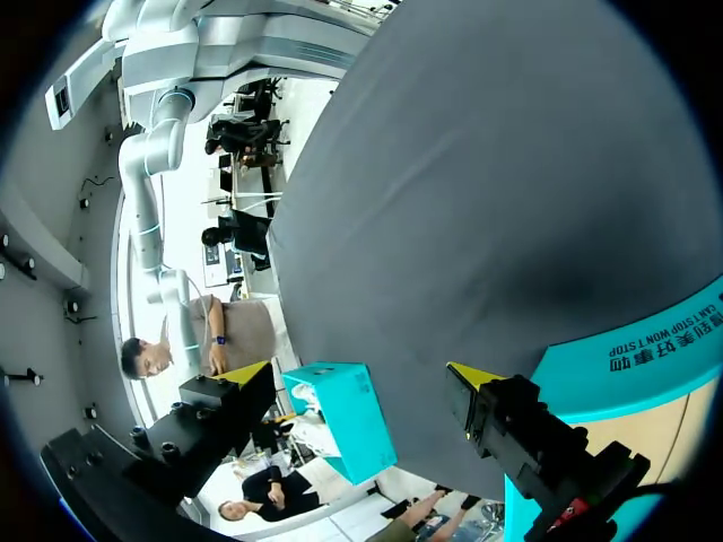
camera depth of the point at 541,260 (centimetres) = 20.6
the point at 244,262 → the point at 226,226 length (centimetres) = 74.0
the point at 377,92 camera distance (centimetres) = 35.9
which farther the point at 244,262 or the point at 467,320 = point at 244,262
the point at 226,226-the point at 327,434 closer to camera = point at 327,434
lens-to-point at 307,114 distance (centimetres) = 229.1
